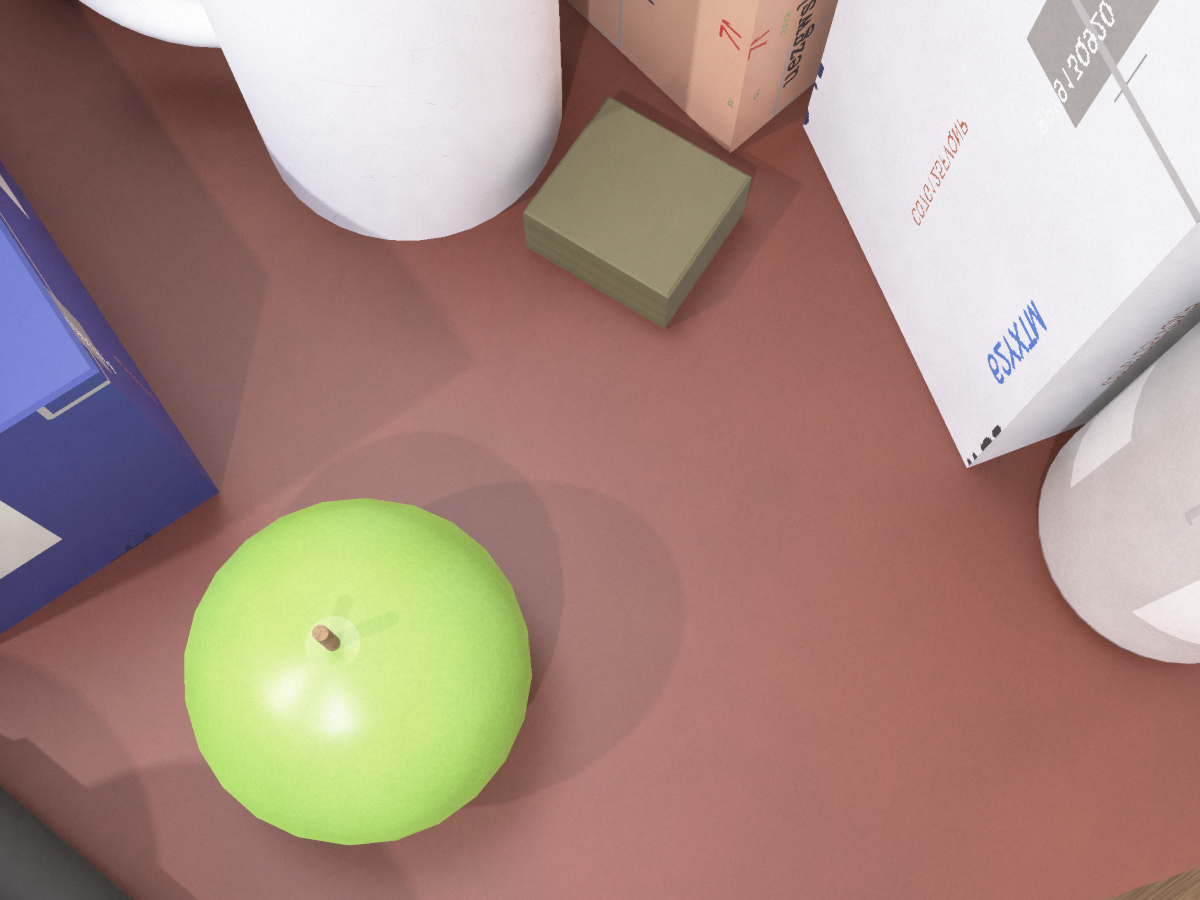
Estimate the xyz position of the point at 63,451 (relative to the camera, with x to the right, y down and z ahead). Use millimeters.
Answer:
(-88, 0, 222)

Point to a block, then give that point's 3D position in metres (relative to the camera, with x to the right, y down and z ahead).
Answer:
(636, 211), at (0.007, -0.049, 0.277)

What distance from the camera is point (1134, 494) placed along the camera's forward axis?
0.735 feet

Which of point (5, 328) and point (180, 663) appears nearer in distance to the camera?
point (5, 328)

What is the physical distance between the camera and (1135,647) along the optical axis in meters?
0.260

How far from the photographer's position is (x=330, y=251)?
0.293 meters

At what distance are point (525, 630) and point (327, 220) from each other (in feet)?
0.362

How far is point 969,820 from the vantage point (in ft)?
0.848

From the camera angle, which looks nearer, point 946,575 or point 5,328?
point 5,328

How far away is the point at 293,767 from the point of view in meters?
0.212

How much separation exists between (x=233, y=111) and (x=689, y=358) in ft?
0.383

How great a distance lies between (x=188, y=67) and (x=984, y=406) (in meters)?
0.190

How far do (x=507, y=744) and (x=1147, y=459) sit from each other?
11.5 centimetres

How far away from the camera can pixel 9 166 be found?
29.8cm

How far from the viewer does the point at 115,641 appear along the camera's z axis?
0.268 meters

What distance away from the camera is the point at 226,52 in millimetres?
250

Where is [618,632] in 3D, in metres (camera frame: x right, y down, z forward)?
(0.004, 0.036, 0.269)

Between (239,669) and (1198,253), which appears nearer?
(1198,253)
